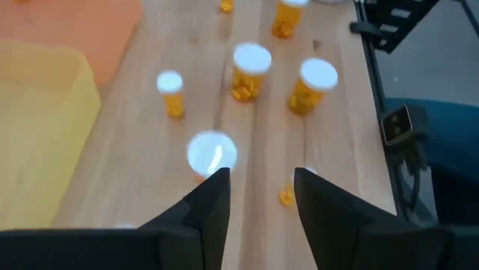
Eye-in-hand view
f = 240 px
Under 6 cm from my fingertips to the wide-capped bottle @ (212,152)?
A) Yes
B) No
B) No
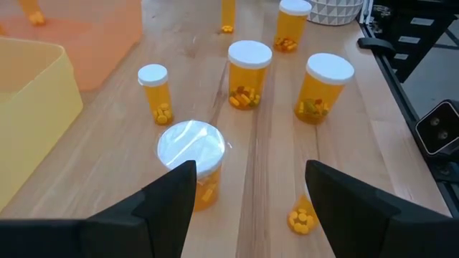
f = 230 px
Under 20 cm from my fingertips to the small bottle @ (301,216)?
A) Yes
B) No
A) Yes
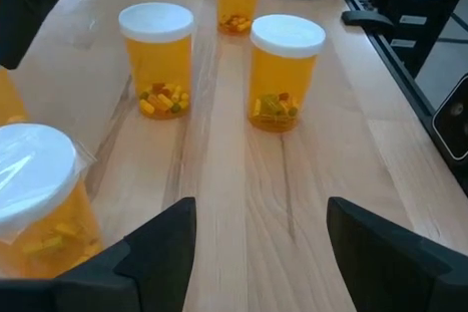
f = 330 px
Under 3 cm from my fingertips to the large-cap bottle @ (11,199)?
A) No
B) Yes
A) No
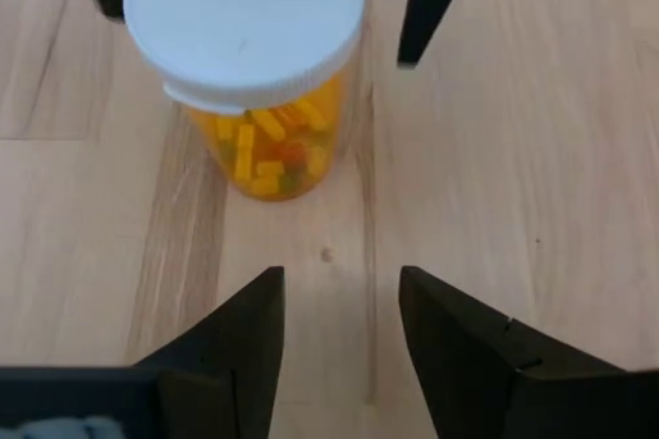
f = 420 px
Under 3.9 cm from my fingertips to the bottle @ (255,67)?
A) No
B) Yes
A) No
